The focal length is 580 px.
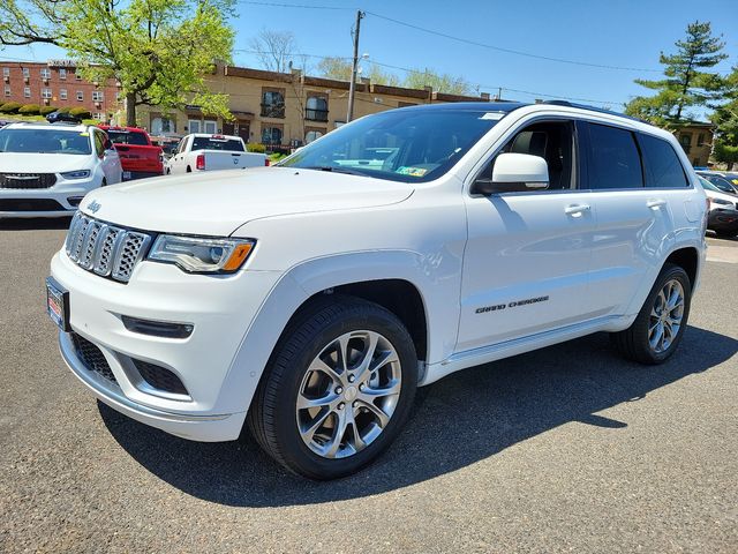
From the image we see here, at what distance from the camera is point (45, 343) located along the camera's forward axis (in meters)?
4.18

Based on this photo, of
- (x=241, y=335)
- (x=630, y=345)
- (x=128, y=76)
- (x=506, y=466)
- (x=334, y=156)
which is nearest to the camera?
(x=241, y=335)

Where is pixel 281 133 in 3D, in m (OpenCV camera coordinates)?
(-7.33, -12.09, 49.22)

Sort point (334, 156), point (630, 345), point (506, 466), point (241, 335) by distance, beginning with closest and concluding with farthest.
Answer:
point (241, 335)
point (506, 466)
point (334, 156)
point (630, 345)

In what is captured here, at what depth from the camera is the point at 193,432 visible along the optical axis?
2.35 metres

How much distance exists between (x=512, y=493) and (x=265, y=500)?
112cm

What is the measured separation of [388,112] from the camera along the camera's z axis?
163 inches

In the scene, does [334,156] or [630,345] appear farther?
[630,345]

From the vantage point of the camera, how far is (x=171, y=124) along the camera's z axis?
45531 mm

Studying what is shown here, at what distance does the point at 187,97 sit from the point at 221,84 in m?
10.2

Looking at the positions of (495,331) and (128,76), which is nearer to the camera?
(495,331)

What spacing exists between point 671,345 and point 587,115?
2055 mm

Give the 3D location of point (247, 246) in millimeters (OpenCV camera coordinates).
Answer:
(-473, -119, 2271)

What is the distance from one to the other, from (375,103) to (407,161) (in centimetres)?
4826

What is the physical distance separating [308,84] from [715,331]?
153 feet

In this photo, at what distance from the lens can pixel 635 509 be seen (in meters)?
2.64

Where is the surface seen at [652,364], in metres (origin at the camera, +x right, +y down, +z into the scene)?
(2.20, 0.68, 4.55)

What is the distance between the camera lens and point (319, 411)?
263cm

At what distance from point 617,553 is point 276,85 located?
49.0 m

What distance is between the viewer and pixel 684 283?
465 centimetres

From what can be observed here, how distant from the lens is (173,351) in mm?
2248

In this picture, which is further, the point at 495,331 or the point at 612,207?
the point at 612,207

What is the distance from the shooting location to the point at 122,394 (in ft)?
8.00
